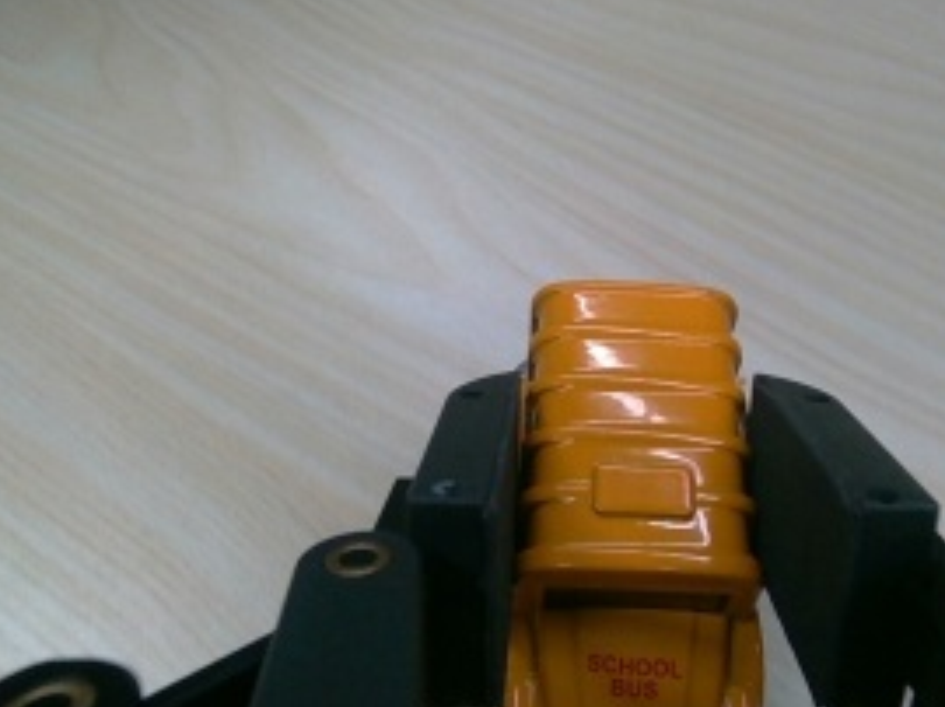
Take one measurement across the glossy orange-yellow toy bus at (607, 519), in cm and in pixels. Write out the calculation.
Actual span ≈ 2.5 cm
Edge pixels: (527, 515), (747, 527)
Apparent span = √((747 - 527)² + (527 - 515)²) = 220 px
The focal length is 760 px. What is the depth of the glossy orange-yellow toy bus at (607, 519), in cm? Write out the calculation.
Distance from the camera = focal length × actual span / apparent span = 760 × 2.5 / 220 = 8.6 cm
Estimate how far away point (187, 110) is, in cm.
18.7
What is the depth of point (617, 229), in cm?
17.7
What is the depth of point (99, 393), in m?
0.150
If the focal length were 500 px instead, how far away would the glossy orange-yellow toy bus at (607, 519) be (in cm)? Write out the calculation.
Distance from the camera = focal length × actual span / apparent span = 500 × 2.5 / 220 = 5.7 cm
